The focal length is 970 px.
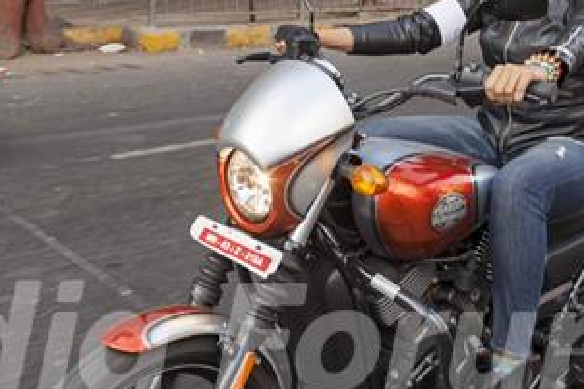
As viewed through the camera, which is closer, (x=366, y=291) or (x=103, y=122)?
(x=366, y=291)

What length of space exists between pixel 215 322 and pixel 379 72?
7.62 metres

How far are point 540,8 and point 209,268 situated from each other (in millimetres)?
1001

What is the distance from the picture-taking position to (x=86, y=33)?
10999 millimetres

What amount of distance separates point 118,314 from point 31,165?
2.39m

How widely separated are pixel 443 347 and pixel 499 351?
0.22 m

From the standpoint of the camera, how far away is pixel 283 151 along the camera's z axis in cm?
216

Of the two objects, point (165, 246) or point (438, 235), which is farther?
point (165, 246)

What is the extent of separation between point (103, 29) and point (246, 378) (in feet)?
30.7

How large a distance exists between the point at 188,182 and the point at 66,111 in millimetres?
2315

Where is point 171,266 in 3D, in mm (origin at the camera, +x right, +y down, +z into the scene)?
(-559, 330, 4501)

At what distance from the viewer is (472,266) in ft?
9.22

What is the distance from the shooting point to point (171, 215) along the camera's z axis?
5223mm

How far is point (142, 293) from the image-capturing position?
165 inches

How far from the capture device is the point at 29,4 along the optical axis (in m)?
10.4

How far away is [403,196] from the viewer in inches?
95.9

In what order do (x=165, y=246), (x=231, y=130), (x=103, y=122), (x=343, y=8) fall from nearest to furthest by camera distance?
(x=231, y=130), (x=165, y=246), (x=103, y=122), (x=343, y=8)

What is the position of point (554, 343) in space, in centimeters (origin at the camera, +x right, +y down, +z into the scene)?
(82, 47, 307)

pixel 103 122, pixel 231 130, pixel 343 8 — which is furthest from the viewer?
pixel 343 8

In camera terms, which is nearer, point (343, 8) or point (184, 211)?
point (184, 211)

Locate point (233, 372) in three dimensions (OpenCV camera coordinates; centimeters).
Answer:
(-14, 42, 229)

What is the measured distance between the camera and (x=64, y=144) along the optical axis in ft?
21.8

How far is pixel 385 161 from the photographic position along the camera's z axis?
2525mm
